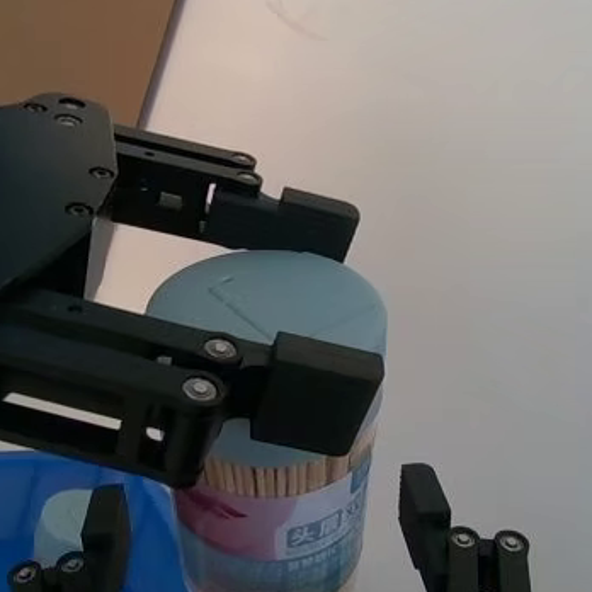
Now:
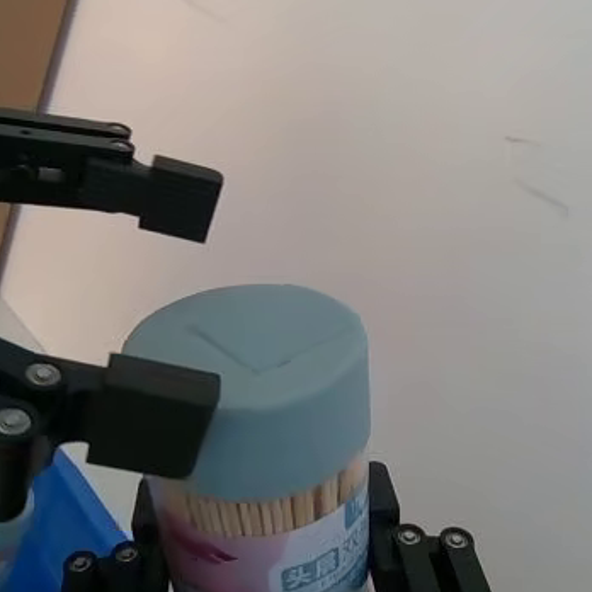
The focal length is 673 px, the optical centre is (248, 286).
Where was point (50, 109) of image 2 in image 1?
[151, 127]
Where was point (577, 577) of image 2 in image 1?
out of view
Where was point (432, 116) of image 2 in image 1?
[552, 141]
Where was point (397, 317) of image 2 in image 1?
[507, 354]
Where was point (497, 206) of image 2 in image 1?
out of view
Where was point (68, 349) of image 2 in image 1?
hidden
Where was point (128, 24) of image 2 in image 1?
[228, 43]
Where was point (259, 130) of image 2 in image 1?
[361, 151]
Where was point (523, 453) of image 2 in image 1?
out of view
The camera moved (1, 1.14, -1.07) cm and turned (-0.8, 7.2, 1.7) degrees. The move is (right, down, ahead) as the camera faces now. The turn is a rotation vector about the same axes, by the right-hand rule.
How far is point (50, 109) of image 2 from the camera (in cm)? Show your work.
Match in image 1: (151, 127)
Lens distortion: small
Corrected for the turn = (151, 127) rotated by (0.8, -7.2, -1.7) degrees = (57, 117)
Parallax in y = 117 - 109 = 8 px, too small to triangulate
Estimated depth: about 75.1 cm
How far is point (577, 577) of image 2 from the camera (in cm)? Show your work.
Match in image 1: out of view, so can't triangulate
Estimated depth: about 33.5 cm
